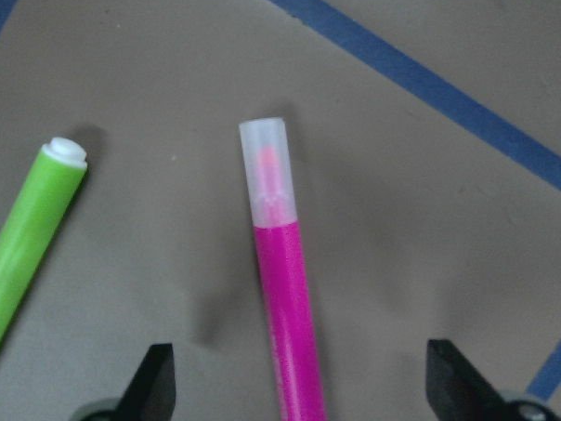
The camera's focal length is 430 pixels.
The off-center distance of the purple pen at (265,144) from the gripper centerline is 0.012 meters to the left.
